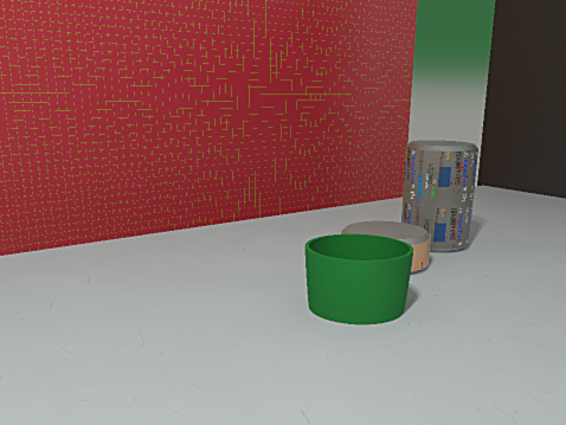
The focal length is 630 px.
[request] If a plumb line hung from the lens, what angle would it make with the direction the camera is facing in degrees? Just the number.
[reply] 78
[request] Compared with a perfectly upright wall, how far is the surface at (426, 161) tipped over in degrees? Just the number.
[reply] 0
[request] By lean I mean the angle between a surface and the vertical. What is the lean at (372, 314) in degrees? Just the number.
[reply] 6
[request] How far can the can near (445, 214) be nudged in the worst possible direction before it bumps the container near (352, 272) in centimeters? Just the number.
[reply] 14.8
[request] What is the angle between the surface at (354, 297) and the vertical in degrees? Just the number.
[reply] 5
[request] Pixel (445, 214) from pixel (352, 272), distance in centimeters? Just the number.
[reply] 23.3
